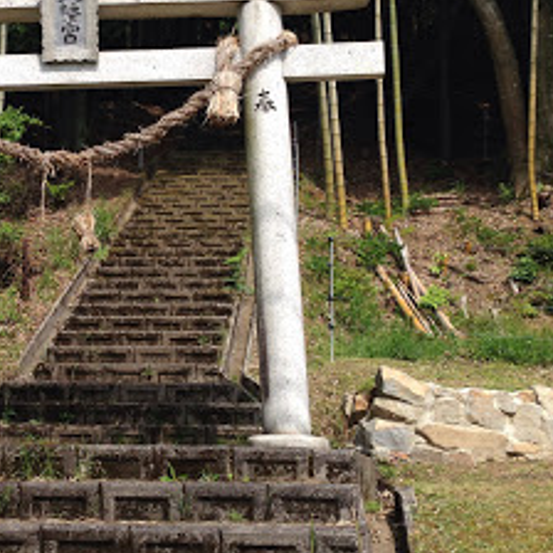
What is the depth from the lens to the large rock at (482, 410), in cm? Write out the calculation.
Opposite edges: (484, 390), (484, 428)
Physical size across the view ≈ 25.8 cm
Apparent size = 428 − 390 = 38 px
Focal length ≈ 1090 px
Depth = focal length × physical size ÷ apparent size = 1090 × 25.8 ÷ 38 = 740.1 cm
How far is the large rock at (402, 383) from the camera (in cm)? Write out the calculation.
Opposite edges: (375, 379), (429, 393)
Physical size across the view ≈ 37.8 cm
Apparent size = √((429 − 375)² + (393 − 379)²) = 56 px
Depth = focal length × physical size ÷ apparent size = 1090 × 37.8 ÷ 56 = 735.8 cm
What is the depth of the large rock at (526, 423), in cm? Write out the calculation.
Opposite edges: (529, 403), (529, 442)
Physical size across the view ≈ 26.7 cm
Apparent size = 442 − 403 = 39 px
Depth = focal length × physical size ÷ apparent size = 1090 × 26.7 ÷ 39 = 746.2 cm
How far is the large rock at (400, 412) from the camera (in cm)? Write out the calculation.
Opposite edges: (372, 403), (422, 415)
Physical size across the view ≈ 34.2 cm
Apparent size = √((422 − 372)² + (415 − 403)²) = 51 px
Depth = focal length × physical size ÷ apparent size = 1090 × 34.2 ÷ 51 = 730.9 cm
